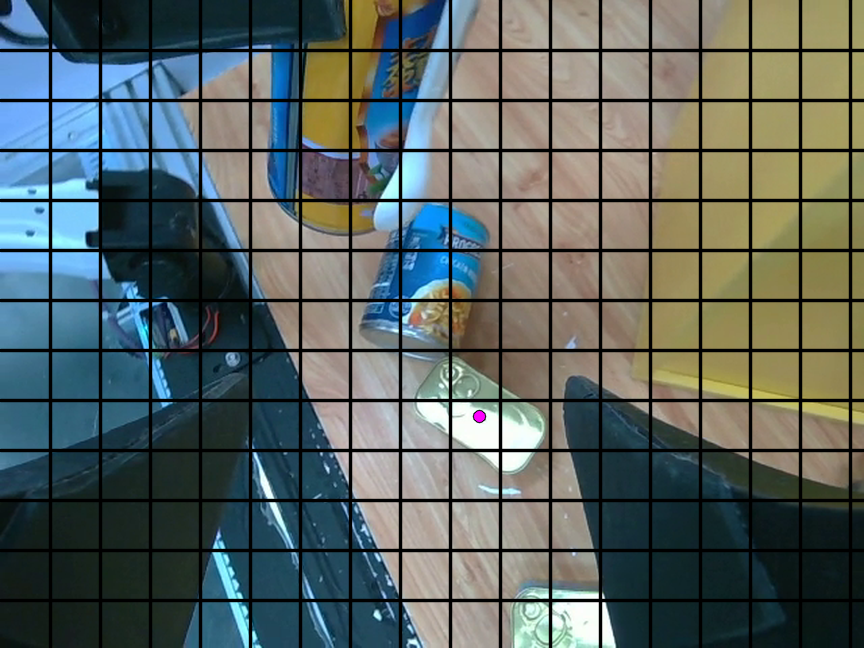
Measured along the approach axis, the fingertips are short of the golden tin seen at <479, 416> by 4.8 inches.
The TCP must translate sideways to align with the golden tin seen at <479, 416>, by 1.8 inches right.
